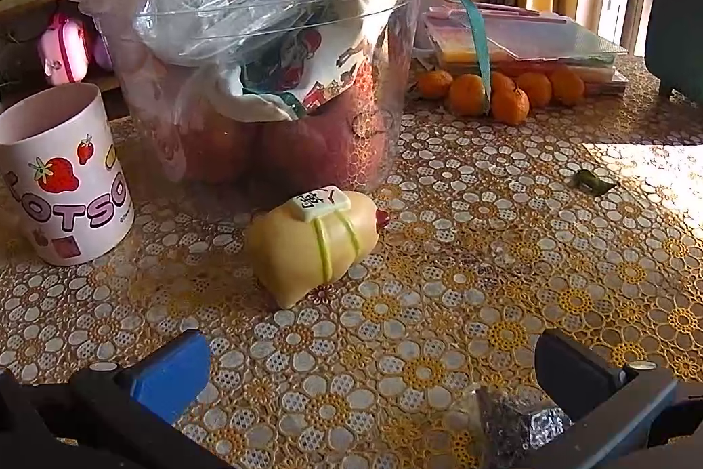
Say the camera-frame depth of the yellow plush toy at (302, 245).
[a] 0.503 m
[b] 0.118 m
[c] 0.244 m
[c]
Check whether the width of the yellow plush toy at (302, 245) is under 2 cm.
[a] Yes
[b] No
[b]
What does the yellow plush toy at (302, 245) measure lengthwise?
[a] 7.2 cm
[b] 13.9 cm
[a]
